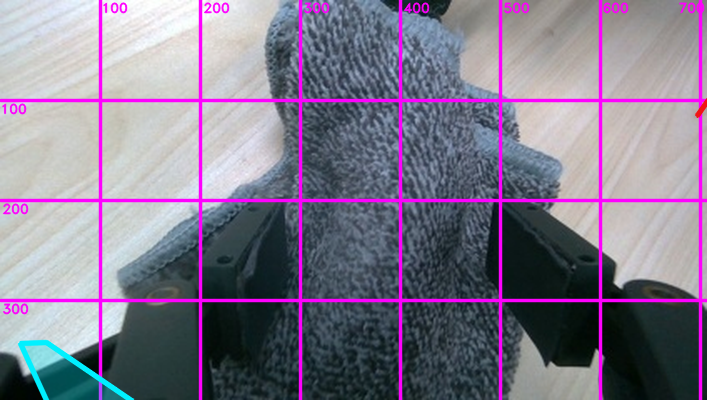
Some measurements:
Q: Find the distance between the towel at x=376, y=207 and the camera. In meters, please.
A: 0.075 m.
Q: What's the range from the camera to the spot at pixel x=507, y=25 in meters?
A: Approximately 0.179 m.
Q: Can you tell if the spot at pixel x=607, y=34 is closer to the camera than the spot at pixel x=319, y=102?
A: Nope
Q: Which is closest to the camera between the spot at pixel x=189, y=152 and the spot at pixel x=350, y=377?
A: The spot at pixel x=350, y=377 is the nearer one.
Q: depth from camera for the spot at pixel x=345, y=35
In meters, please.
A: The camera is 0.076 m from the spot at pixel x=345, y=35.
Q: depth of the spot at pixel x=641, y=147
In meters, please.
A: It's roughly 0.168 m from the lens.
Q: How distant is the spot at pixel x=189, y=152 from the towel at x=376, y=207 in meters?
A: Somewhere around 0.092 m.
